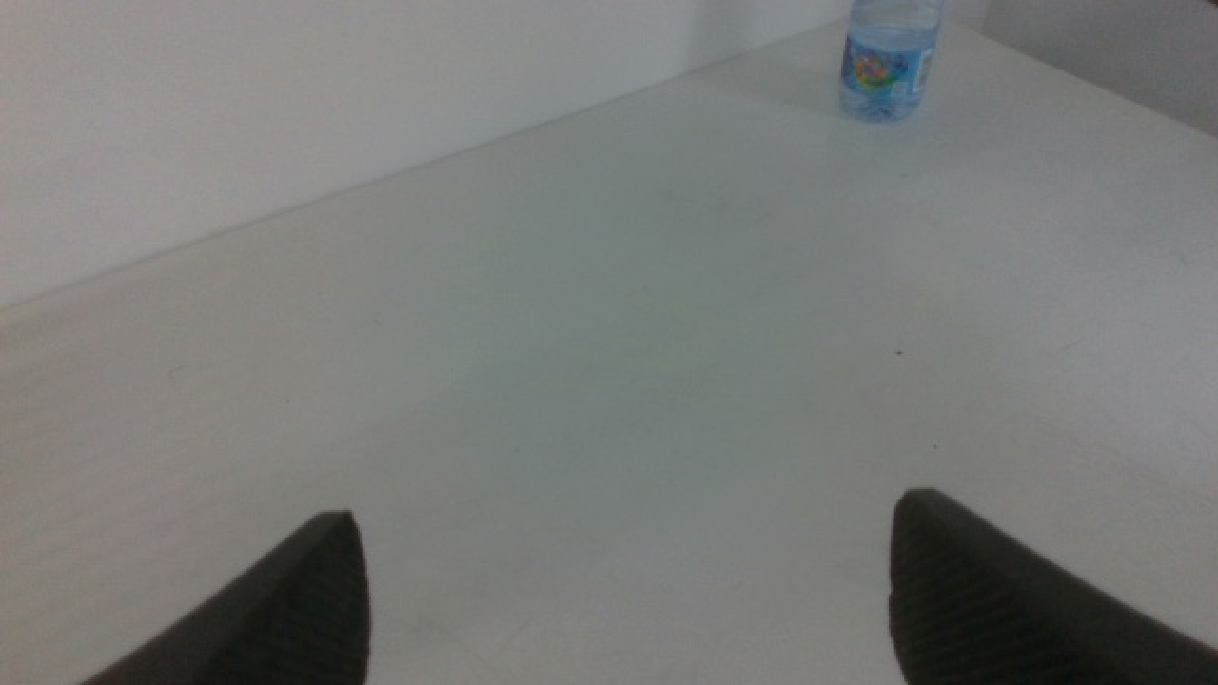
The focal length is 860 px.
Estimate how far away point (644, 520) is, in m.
0.41
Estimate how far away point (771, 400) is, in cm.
46.6
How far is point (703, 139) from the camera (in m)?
0.67
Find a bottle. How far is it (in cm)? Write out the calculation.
Pixel: (872, 78)
Opposite edges: (846, 50), (930, 65)
Apparent size = √((930 − 846)² + (65 − 50)²) = 85 px
Actual size ≈ 6.2 cm
Distance = focal length × actual size / apparent size = 860 × 6.2 / 85 = 62.7 cm
